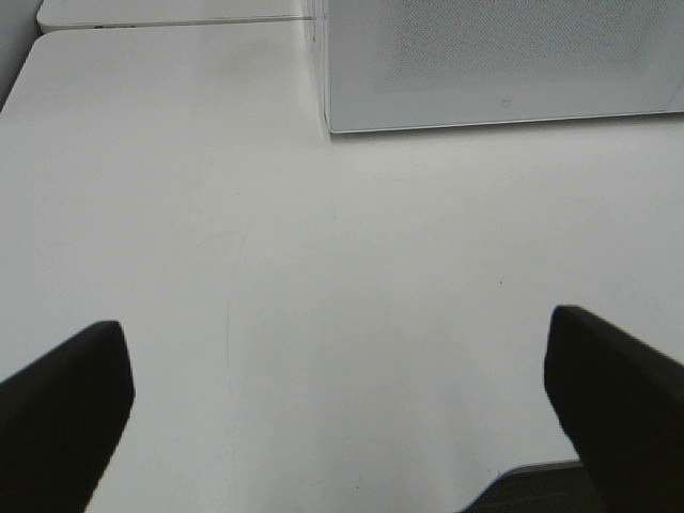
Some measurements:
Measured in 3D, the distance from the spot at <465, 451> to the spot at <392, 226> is 196 millimetres.
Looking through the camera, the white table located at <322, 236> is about 461 millimetres away.
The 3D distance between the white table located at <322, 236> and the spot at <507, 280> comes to 159 millimetres.
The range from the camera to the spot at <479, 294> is 423 millimetres.
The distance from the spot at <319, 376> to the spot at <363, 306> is 68 millimetres.
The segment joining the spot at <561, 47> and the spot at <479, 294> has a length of 238 millimetres.
